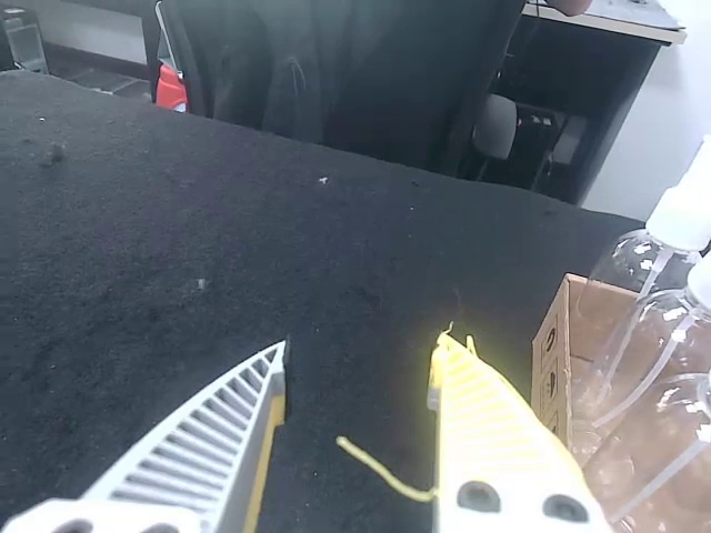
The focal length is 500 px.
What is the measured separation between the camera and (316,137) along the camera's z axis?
622mm

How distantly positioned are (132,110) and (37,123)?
0.273 ft

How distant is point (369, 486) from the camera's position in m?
0.23

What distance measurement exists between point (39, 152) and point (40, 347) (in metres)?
0.22

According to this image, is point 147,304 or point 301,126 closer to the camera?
point 147,304

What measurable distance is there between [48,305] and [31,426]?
0.267ft

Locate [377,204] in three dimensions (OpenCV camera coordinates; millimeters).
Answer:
(27, -45, 405)

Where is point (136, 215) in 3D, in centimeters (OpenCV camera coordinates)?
(-14.8, -3.2, 36.3)

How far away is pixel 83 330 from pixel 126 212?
4.48 inches

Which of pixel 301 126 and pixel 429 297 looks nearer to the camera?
pixel 429 297

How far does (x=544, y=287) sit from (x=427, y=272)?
8.0 centimetres

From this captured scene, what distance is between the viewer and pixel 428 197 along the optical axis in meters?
0.42

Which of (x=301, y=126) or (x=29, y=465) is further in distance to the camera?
(x=301, y=126)

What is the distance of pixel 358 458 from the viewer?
0.23 meters

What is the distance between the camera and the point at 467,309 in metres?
0.32

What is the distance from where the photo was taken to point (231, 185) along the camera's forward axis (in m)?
0.41

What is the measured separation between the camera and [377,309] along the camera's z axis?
313 mm

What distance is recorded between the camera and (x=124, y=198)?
37.8 centimetres

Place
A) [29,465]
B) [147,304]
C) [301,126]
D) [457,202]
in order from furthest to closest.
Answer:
[301,126]
[457,202]
[147,304]
[29,465]

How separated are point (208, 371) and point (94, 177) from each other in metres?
0.22

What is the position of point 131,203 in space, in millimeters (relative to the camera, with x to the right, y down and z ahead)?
(-156, -42, 374)

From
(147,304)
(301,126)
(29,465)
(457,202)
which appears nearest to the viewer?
(29,465)

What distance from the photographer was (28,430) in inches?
9.02
